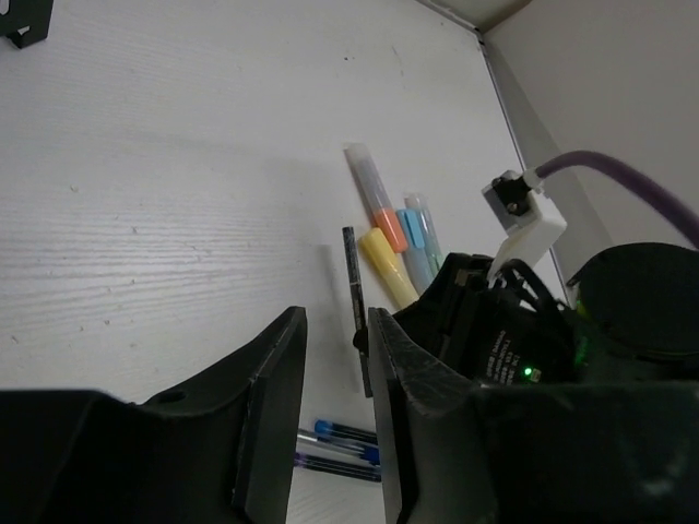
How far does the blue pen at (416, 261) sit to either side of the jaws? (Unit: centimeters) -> right 7.1cm
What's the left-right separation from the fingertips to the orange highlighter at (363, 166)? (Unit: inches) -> right 0.7in
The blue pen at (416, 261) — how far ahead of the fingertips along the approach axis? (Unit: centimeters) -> 19.7cm
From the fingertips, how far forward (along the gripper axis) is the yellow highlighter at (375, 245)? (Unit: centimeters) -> 18.3cm
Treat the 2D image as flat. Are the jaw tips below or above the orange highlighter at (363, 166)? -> below
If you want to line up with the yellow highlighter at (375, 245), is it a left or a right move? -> right
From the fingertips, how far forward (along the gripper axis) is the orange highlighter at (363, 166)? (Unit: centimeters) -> 26.4cm
